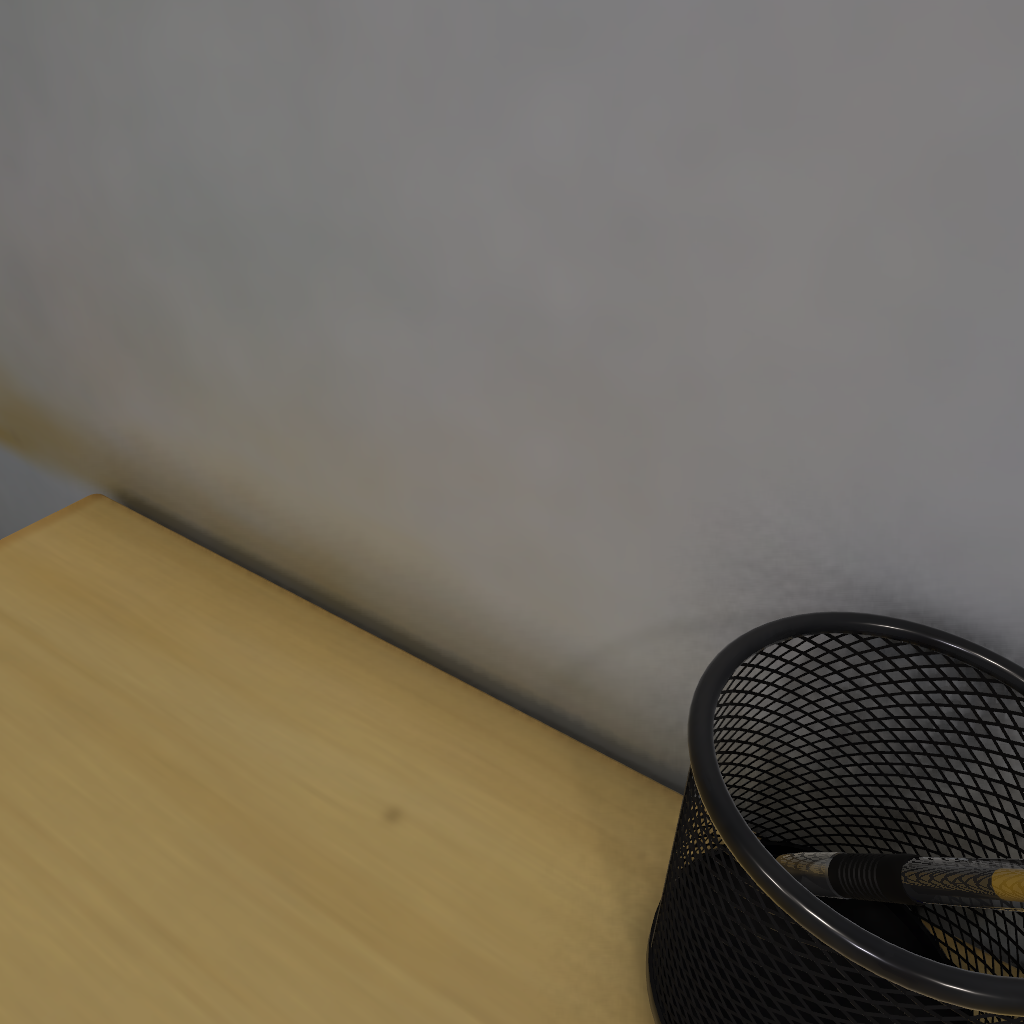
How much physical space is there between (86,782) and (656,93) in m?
0.26

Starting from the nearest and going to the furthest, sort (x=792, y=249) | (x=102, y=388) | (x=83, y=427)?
1. (x=792, y=249)
2. (x=102, y=388)
3. (x=83, y=427)

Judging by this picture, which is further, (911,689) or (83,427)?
(83,427)

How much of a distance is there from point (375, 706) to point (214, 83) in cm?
20.6

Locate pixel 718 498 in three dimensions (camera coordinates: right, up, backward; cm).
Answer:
(5.4, 0.4, -21.3)

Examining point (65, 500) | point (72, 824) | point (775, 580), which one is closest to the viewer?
point (775, 580)

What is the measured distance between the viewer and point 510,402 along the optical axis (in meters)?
0.23

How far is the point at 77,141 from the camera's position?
0.29m

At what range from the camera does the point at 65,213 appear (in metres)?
0.31

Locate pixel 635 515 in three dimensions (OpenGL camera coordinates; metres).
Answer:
(0.035, -0.001, -0.230)

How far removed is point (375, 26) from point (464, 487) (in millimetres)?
130

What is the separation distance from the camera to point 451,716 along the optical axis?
28.5cm

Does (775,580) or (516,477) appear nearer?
(775,580)

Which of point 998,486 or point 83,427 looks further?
point 83,427

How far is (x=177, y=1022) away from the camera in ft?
0.66

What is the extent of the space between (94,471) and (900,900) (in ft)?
1.25

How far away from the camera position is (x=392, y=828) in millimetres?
249

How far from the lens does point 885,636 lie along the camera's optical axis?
19.3 centimetres

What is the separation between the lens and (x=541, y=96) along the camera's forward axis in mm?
187

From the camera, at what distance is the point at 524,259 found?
0.690 ft

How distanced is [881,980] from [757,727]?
7.0cm

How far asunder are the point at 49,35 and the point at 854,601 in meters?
0.31

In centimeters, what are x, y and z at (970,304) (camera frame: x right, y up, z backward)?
(9.1, 4.1, -16.0)
